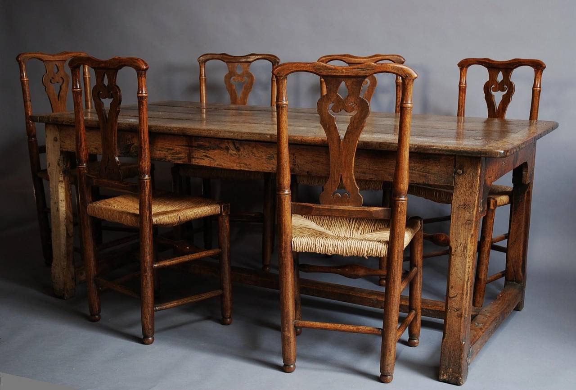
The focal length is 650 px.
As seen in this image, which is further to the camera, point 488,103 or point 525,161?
point 488,103

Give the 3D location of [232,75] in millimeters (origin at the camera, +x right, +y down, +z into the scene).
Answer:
(-356, -765, 4148)

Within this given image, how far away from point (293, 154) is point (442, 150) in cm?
59

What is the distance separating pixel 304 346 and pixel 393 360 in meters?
0.45

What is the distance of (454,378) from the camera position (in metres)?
2.39

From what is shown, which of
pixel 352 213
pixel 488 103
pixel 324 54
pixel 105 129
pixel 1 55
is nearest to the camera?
pixel 352 213

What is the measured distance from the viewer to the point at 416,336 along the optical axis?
2.69 meters

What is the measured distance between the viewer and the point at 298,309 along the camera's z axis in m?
2.70

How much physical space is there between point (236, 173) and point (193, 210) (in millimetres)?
890

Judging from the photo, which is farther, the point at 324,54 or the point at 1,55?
the point at 1,55

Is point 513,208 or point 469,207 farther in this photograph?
point 513,208

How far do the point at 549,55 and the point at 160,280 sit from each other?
8.00 feet

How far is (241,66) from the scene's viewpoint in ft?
13.6

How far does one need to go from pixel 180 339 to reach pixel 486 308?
1.34 meters

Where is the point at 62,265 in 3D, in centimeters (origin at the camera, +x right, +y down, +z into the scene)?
(-112, 35, 321)

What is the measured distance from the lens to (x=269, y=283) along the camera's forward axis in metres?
3.19

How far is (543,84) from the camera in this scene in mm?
3568

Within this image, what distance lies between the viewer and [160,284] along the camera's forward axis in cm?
342

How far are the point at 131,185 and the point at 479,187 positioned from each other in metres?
1.36

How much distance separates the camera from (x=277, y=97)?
7.32 feet

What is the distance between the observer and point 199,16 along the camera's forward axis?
4488 millimetres

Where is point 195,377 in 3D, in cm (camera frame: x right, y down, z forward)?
(-35, 69, 244)

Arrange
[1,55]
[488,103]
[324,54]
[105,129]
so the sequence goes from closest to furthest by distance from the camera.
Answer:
[105,129], [488,103], [324,54], [1,55]
